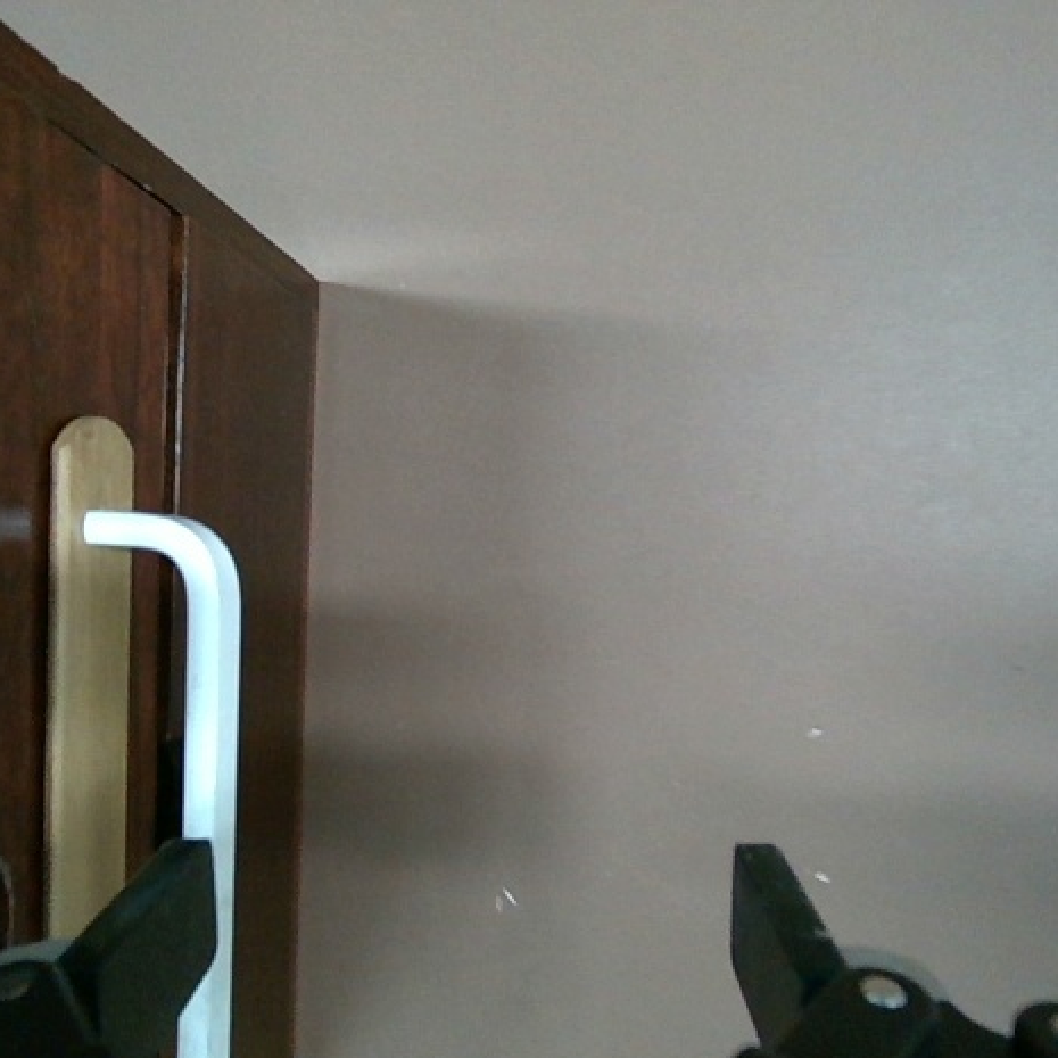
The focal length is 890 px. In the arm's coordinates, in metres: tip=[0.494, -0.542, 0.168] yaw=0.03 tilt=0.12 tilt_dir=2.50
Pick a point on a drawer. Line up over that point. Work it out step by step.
Drawer: at (35, 524)
Spot straight below the gripper: (546, 710)
Offset right in the picture ≈ -0.091 m
Offset up in the picture ≈ 0.071 m
Picture right, in the arm's axes = (cos(yaw), sin(yaw)) = (cos(0.03), sin(0.03)) = (1.000, 0.030)
Picture up, in the arm's axes = (-sin(yaw), cos(yaw)) = (-0.030, 1.000)
Move = offset right × picture right + offset up × picture up = -0.091 × (1.000, 0.030) + 0.071 × (-0.030, 1.000) = (-0.093, 0.068) m
New position = tip + move = (0.494, -0.542) + (-0.093, 0.068) = (0.401, -0.474) m
Distance to move = √((-0.093)² + 0.068²) = 0.115 m
Lined up to begin with (within 0.02 m)? 0.115 ≥ 0.02, so no
